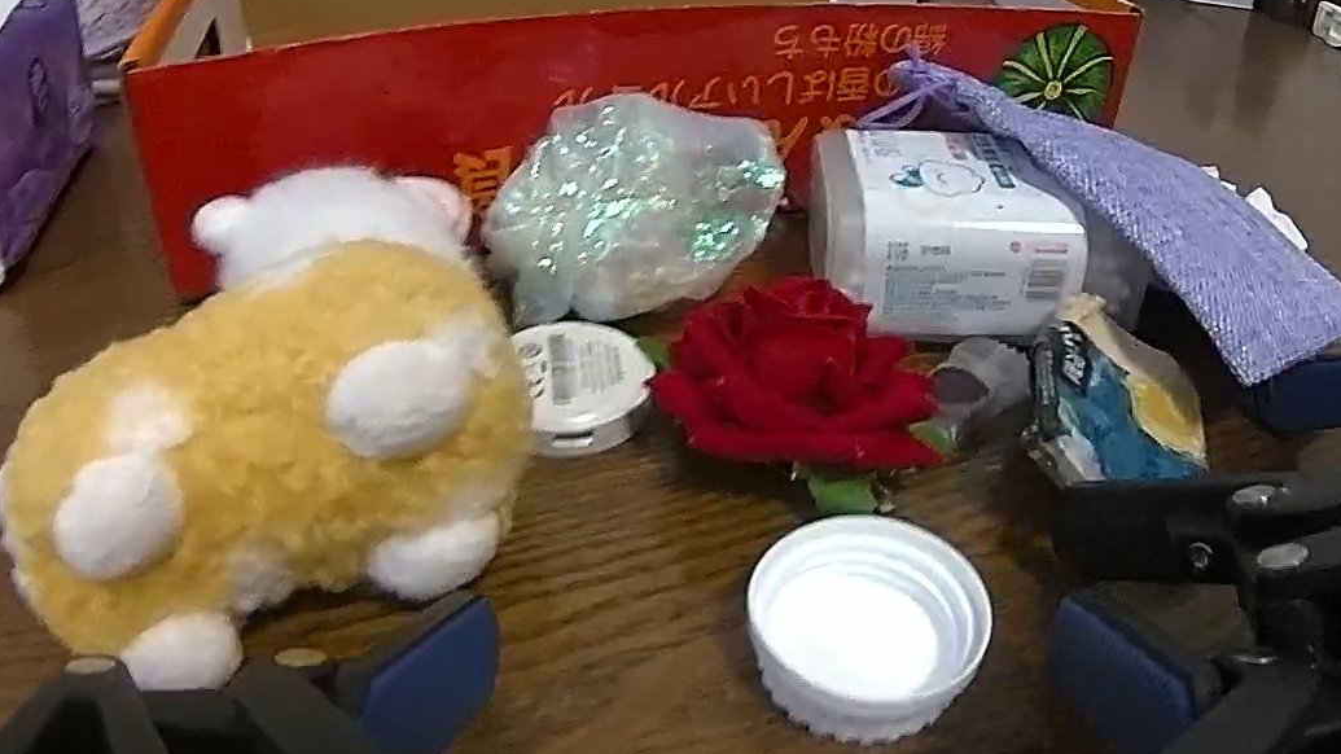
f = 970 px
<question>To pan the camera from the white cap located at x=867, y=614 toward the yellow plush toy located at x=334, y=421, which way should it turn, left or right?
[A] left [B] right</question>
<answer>[A] left</answer>
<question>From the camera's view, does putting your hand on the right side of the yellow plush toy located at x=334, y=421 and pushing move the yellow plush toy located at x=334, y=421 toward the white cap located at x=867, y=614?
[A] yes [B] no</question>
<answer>[B] no</answer>
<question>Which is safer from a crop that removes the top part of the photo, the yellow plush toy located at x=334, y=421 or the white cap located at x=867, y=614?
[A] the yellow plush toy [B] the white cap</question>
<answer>[B] the white cap</answer>
